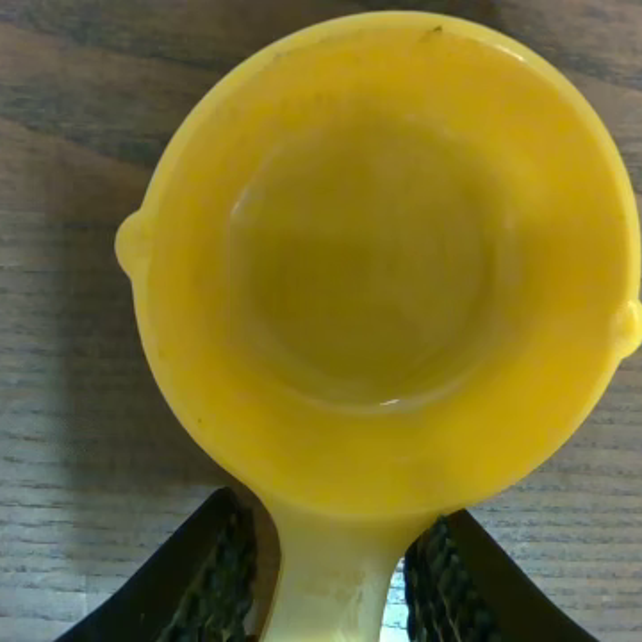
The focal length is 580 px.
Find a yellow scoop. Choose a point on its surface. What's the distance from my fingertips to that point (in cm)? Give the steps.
Where the fingertips would meet: at (327, 526), depth ≈ 9.5 cm
Yellow scoop: at (378, 238), depth ≈ 9.5 cm
Ahead = object depth − fingertip depth = 9.5 − 9.5 = 0.0 cm
Right of the fingertips ≈ 0.8 cm
Down from the fingertips ≈ -4.7 cm
Total distance = √(ahead² + right² + down²) = √(0.0² + 0.8² + (-4.7)²) = 4.8 cm
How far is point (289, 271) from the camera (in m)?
0.095
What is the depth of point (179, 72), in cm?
9.6
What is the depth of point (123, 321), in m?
0.101
